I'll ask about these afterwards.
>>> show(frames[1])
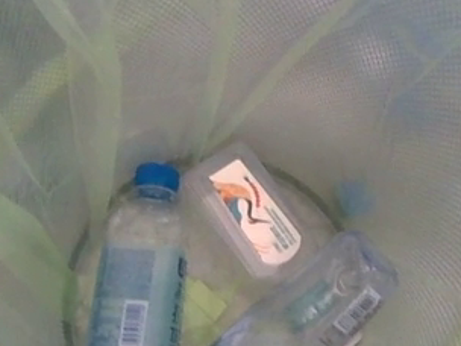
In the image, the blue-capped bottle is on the left.
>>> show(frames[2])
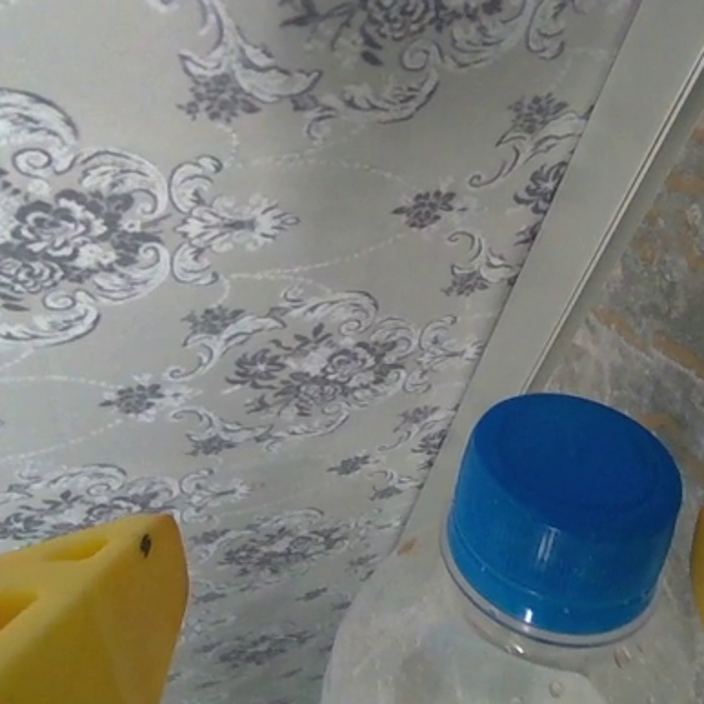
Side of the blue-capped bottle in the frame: right.
